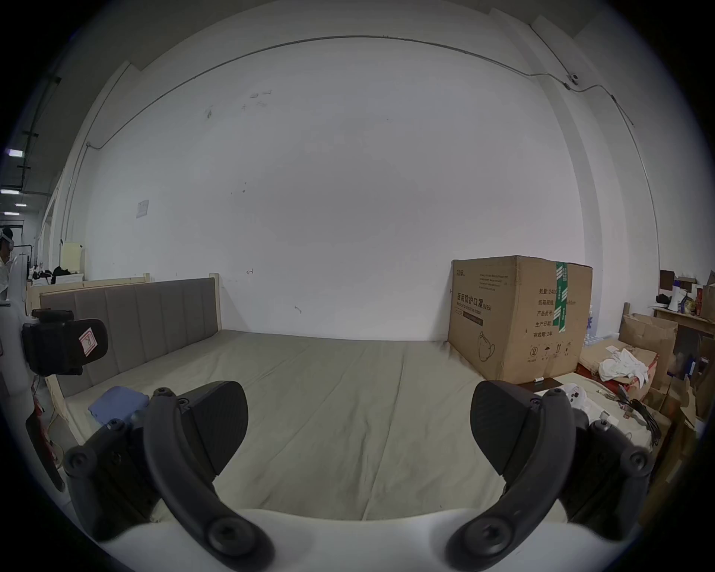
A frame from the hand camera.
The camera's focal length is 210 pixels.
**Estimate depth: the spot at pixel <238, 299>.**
126.6 centimeters

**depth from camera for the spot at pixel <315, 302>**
124.9 centimeters

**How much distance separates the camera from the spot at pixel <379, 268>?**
122.1 centimeters

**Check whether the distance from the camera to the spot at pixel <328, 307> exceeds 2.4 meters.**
no

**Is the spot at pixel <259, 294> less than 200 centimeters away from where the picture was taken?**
yes

